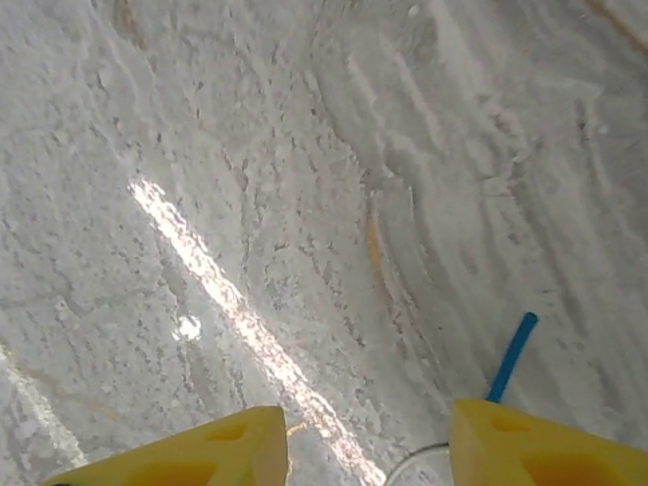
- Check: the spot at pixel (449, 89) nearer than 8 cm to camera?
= nope
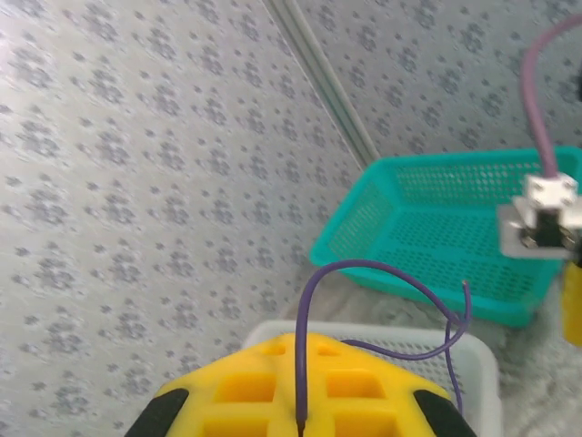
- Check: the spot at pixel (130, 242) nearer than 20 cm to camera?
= nope
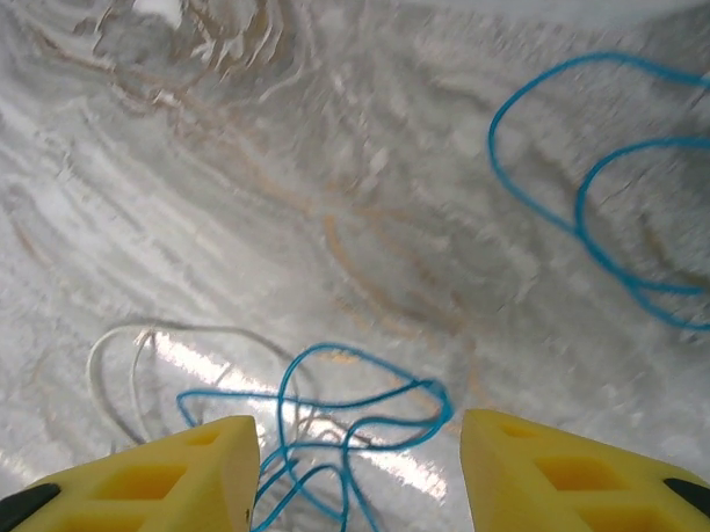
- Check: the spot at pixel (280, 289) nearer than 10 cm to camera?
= nope
